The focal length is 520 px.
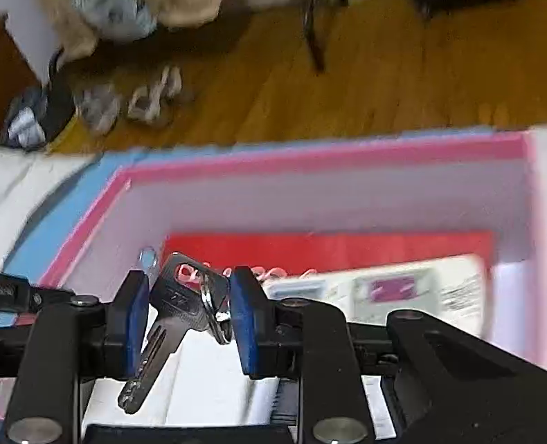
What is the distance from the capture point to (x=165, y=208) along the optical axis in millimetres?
382

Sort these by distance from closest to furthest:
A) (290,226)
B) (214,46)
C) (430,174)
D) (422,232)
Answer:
1. (430,174)
2. (422,232)
3. (290,226)
4. (214,46)

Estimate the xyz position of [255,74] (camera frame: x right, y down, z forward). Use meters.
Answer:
(-0.049, -0.435, 1.481)

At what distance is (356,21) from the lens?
150.2 centimetres

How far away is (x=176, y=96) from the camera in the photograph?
1464 millimetres

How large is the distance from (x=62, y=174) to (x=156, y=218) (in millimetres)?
285

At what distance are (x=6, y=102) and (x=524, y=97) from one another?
1.27m

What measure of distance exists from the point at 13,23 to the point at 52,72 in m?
0.24

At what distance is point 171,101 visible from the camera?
1484mm

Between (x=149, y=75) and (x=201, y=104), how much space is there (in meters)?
0.36

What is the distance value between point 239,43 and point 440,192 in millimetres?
1487

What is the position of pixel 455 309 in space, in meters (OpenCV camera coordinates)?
(0.101, 0.049, 0.269)

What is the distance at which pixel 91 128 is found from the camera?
58.12 inches

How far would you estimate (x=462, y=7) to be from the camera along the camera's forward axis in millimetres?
1358

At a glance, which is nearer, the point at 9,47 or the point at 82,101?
the point at 9,47

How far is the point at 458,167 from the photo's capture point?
0.27 metres

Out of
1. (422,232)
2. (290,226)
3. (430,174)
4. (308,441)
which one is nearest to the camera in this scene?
(308,441)

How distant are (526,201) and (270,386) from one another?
0.18 meters

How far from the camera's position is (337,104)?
125.1 centimetres

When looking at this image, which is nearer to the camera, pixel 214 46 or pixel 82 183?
pixel 82 183

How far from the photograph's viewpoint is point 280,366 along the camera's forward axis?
0.10 metres

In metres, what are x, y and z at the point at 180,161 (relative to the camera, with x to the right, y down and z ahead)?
(-0.064, -0.041, 0.347)

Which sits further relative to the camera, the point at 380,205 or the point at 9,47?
the point at 9,47
